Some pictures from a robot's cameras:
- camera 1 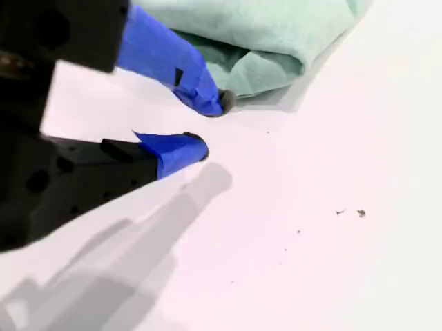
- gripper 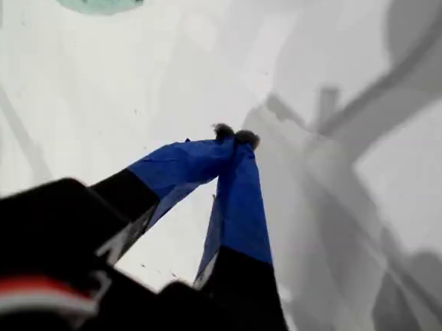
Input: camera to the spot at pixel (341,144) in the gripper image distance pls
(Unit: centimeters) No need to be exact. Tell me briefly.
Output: 16 cm from the camera.
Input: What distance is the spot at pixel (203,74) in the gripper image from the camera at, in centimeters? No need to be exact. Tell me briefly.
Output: Maybe 21 cm.
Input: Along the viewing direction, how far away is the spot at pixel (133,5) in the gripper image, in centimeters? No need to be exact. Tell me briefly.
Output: Approximately 25 cm.
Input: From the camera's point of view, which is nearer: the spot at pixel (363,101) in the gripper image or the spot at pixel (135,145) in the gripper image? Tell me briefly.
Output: The spot at pixel (363,101) in the gripper image is nearer the lens.
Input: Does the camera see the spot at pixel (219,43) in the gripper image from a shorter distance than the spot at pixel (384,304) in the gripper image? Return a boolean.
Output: false
